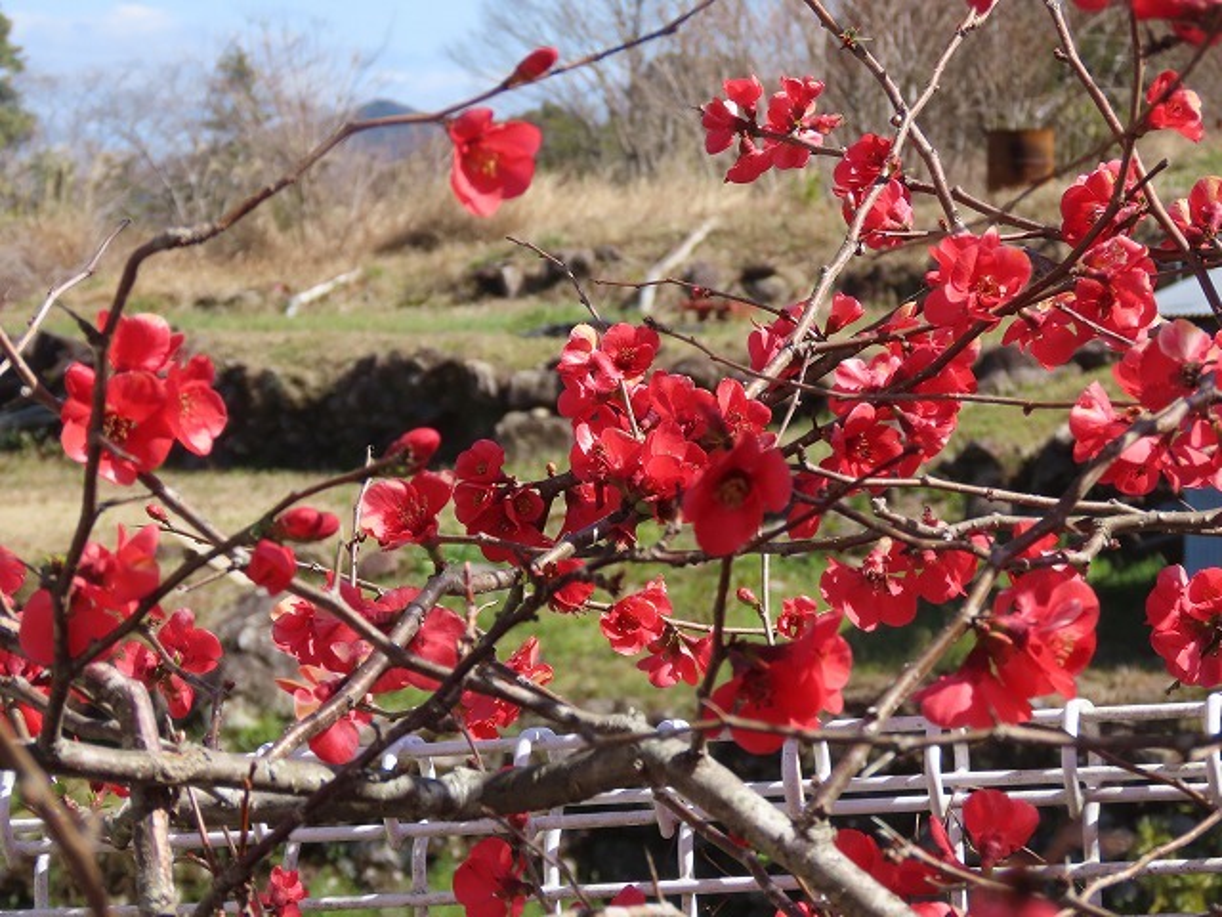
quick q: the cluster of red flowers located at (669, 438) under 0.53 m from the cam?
no
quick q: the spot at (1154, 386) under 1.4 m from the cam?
yes
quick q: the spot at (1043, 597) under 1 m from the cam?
yes
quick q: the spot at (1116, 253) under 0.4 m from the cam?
no
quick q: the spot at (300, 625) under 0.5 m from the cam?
no
